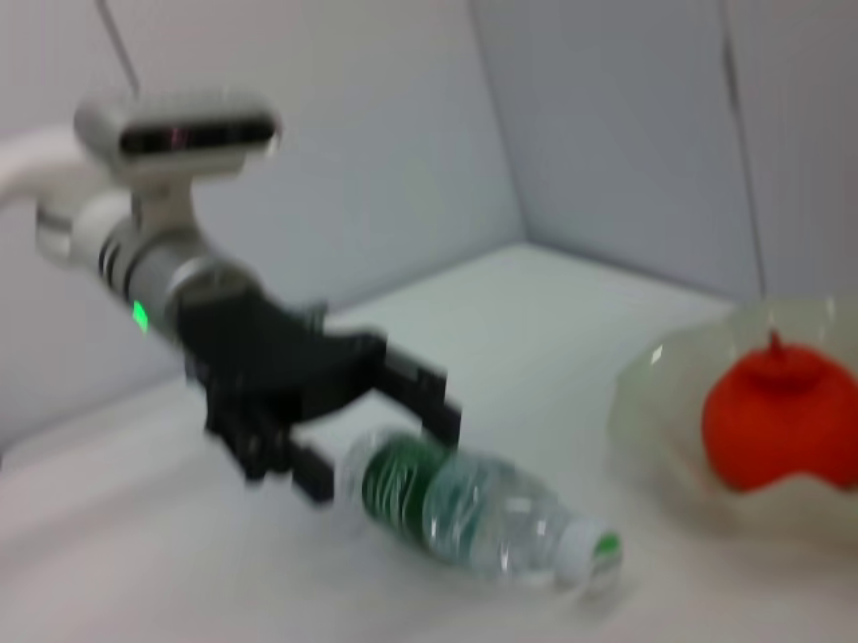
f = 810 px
The white cap located at (x=587, y=559): how wide?
approximately 3.0 centimetres
Does the bottle located at (x=484, y=516) have a width larger than 3 centimetres? Answer yes or no.
yes
How far does the camera sit from the white cap located at (x=587, y=559)?
approximately 37.2 centimetres
